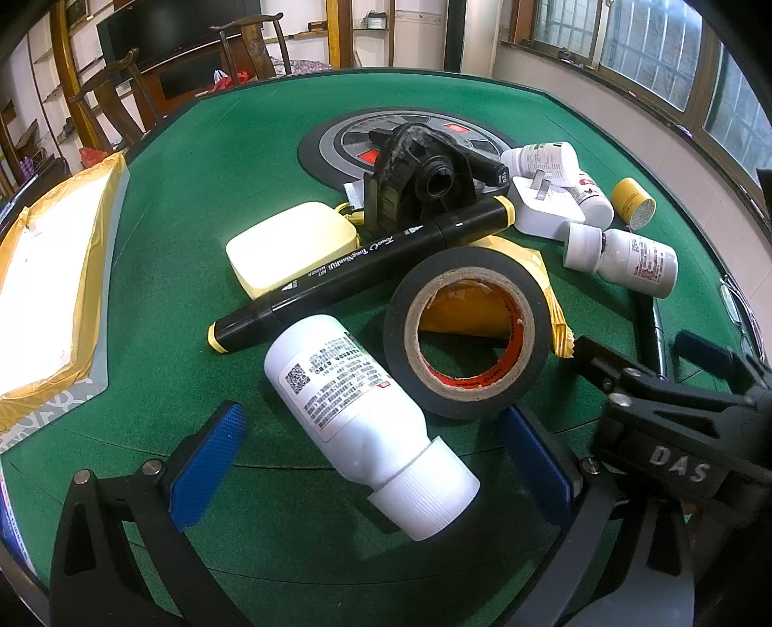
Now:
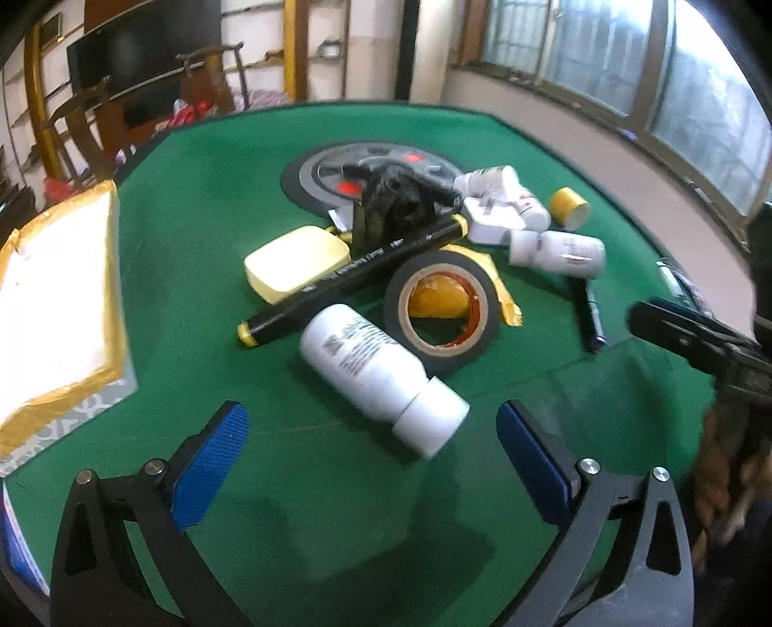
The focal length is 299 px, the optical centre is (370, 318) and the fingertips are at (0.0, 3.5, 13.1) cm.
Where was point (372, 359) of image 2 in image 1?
[346, 407]
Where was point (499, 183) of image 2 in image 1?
[555, 161]
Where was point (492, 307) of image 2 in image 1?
[540, 333]
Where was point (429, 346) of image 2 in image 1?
[442, 384]
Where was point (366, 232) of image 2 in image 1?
[379, 212]
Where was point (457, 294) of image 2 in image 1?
[494, 307]
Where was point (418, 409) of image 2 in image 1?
[409, 480]
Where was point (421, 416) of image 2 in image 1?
[412, 490]
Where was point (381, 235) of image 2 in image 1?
[397, 217]
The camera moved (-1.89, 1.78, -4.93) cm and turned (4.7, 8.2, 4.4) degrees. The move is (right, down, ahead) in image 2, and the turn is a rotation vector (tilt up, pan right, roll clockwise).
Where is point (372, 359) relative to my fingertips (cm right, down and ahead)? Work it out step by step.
In image 1: (346, 407)
Lens distortion: small
With the camera's turn undone = (346, 407) rotated by (-4.7, -8.2, -4.4) degrees = (309, 440)
Parallax in y = 440 - 359 = 81 px
Pixels from centre = 440 - 318 = 122 px
Depth = (focal length * move down - pixels from centre * move ahead) / parallax = (299 * 1.78 - 122 * (-4.93)) / 81 = (532.22 - (-601.46)) / 81 = 1133.68 / 81 = 14.0 cm
Right of the camera = (x - centre x) * depth / focal length = (372 - 370) * 14.0 / 299 = 0.1 cm
Down from the camera = (y - centre y) * depth / focal length = (359 - 318) * 14.0 / 299 = 1.9 cm
From the fingertips = (right, down, depth) - fingertips = (0.1, 1.9, 14.0) - (0.0, 3.5, 13.1) = (0.1, -1.6, 0.9) cm
Is that point where the fingertips would close? maybe
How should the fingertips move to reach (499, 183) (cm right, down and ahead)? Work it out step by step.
In image 1: (555, 161)
Lens distortion: too large to triangulate
Depth ≈ 23.4 cm
Right of the camera ≈ 11.7 cm
Down from the camera ≈ -12.3 cm
From the fingertips = (right, down, depth) - fingertips = (11.7, -12.3, 23.4) - (0.0, 3.5, 13.1) = (11.7, -15.8, 10.3) cm
Is that point where the fingertips would close? no
